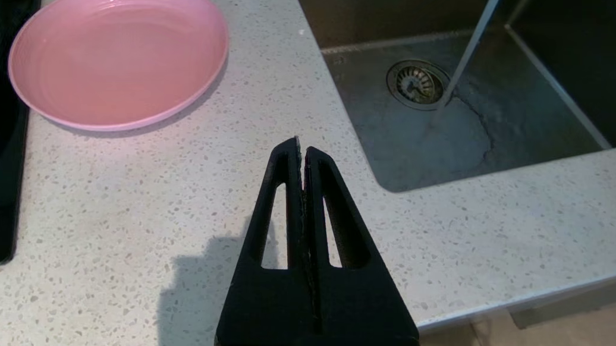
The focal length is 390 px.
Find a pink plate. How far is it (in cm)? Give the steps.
Pixel: (118, 54)
Edge pixels: (10, 74), (227, 35)
Size in the image = √((227 − 10)² + (74 − 35)²) = 220 px
Actual size ≈ 19.0 cm
Depth = focal length × actual size / size in the image = 390 × 19.0 / 220 = 33.7 cm
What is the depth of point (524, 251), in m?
0.28
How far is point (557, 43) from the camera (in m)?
0.64
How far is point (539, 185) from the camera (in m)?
0.31
